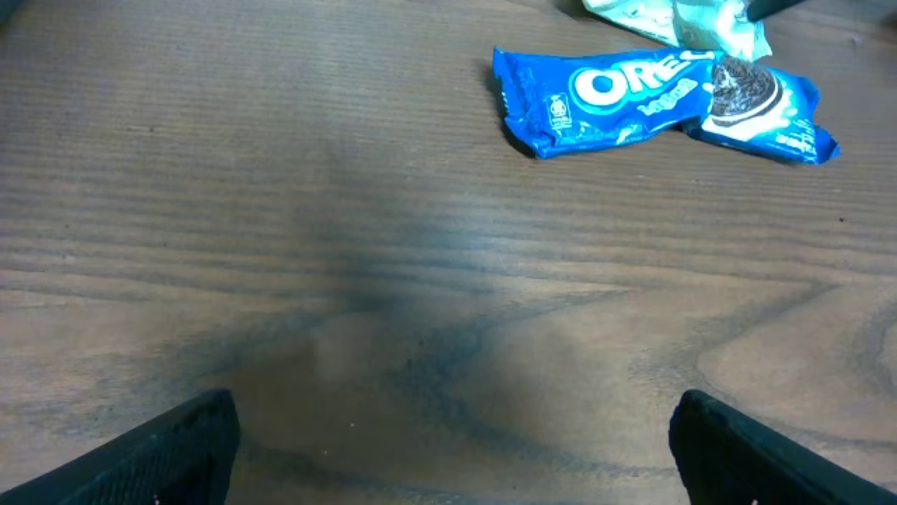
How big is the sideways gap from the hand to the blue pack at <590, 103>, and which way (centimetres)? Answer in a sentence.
For the fingers to line up with the blue pack at <590, 103>, the hand should shift 6.7 cm to the right.
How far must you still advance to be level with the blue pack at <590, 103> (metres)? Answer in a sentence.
The forward offset of the blue pack at <590, 103> from the gripper's fingertips along the tool axis is 0.155 m.
